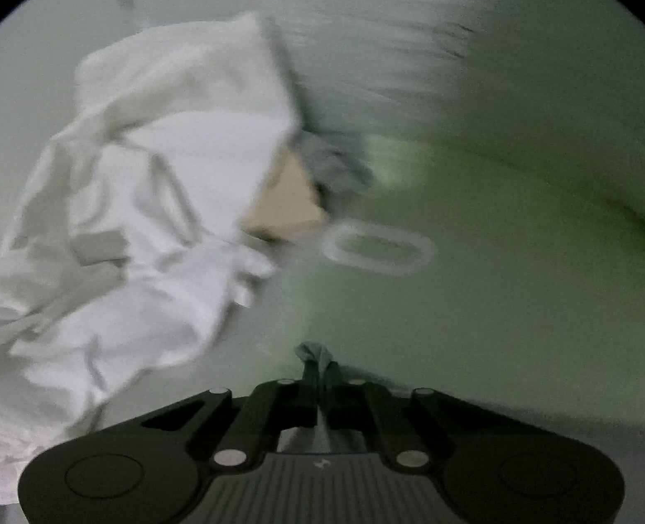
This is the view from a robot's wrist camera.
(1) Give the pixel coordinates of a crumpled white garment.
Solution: x=135, y=226
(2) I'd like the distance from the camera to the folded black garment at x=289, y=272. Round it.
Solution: Not in view.
